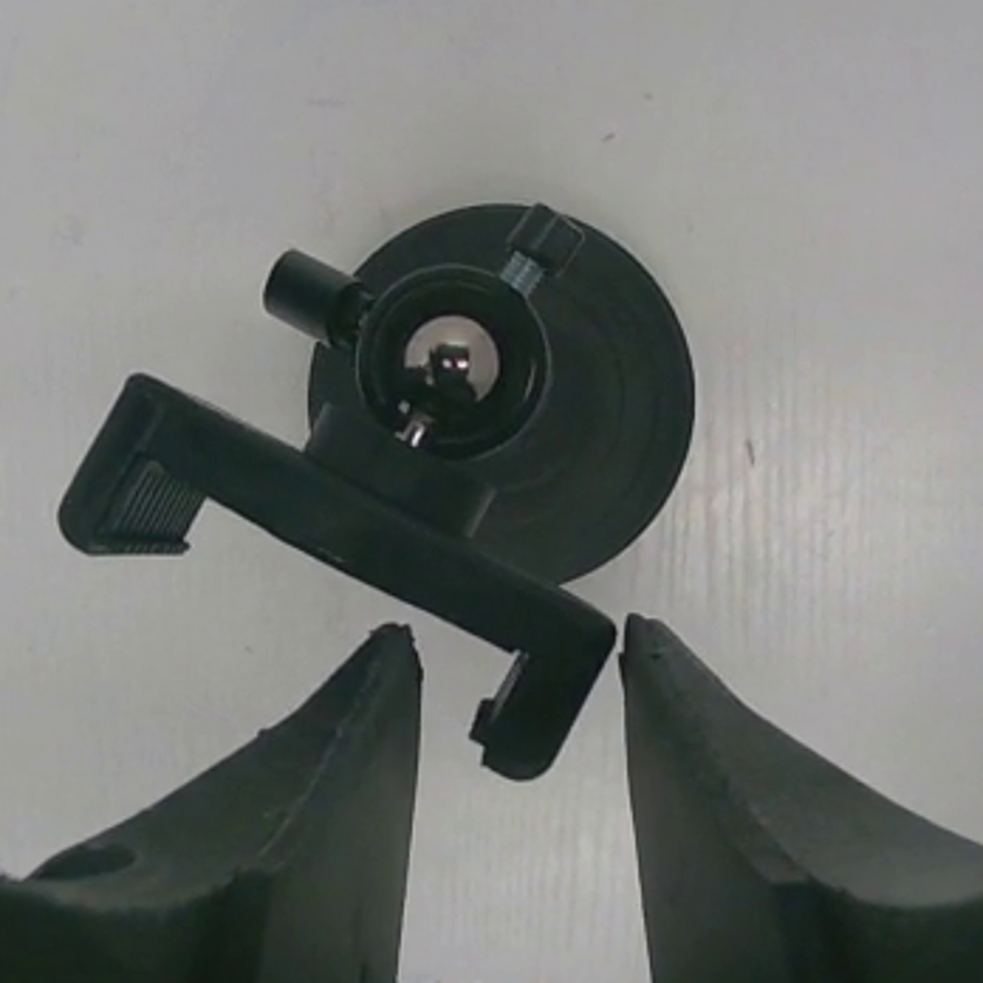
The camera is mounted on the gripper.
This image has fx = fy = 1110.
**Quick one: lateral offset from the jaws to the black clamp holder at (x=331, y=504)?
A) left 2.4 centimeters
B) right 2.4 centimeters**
A

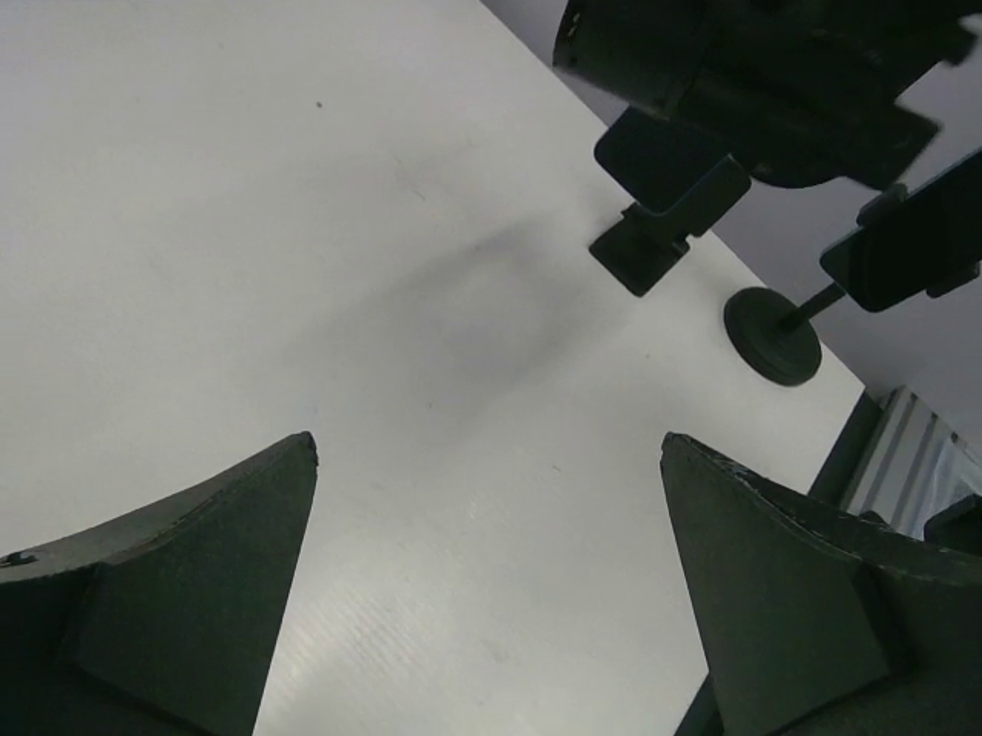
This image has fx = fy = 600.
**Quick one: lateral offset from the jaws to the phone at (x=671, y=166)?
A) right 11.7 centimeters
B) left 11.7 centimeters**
A

